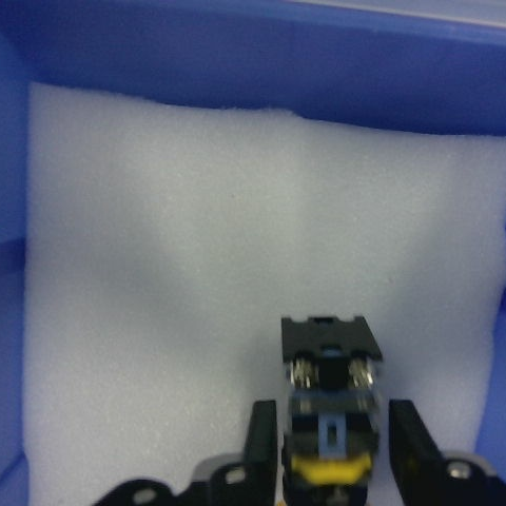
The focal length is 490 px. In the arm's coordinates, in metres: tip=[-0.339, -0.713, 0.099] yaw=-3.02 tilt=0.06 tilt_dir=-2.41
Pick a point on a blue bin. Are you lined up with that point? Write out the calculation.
Blue bin: at (393, 71)
Going straight down, the gripper lands at: (332, 429)
Gap right in the picture ≈ 0.026 m
Gap up in the picture ≈ 0.119 m
Picture right, in the arm's axes = (cos(yaw), sin(yaw)) = (cos(-3.02), sin(-3.02)) = (-0.993, -0.121)
Picture up, in the arm's axes = (-sin(yaw), cos(yaw)) = (0.121, -0.993)
Move = gap right · picture right + gap up · picture up = 0.026 · (-0.993, -0.121) + 0.119 · (0.121, -0.993) = (-0.011, -0.121) m
Target = tip + move = (-0.339, -0.713) + (-0.011, -0.121) = (-0.350, -0.834) m
Length of the move = √((-0.011)² + (-0.121)²) = 0.121 m
Lined up (within 0.02 m)? 0.121 ≥ 0.02, so no
